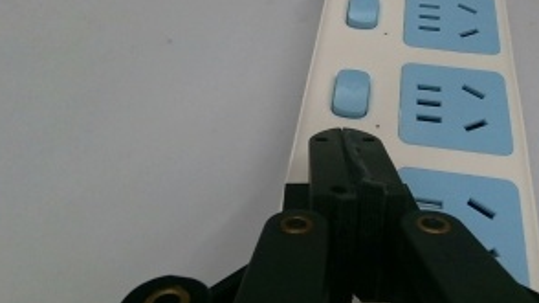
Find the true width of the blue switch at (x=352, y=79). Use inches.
0.4in
